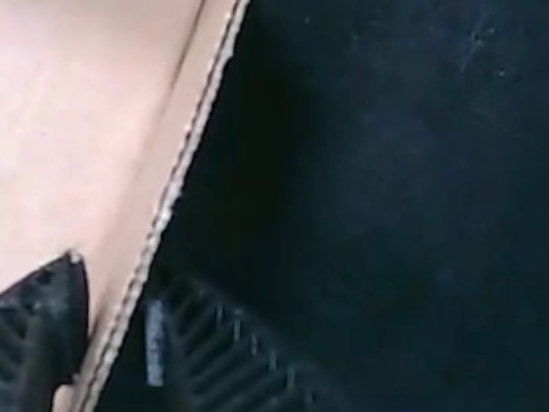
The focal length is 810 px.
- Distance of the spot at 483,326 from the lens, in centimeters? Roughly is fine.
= 17
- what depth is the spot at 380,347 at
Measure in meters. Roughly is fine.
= 0.17
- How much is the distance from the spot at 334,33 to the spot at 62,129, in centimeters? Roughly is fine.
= 6
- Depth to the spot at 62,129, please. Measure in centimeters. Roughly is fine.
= 16
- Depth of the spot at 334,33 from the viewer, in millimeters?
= 168
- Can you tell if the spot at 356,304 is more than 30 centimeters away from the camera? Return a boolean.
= false
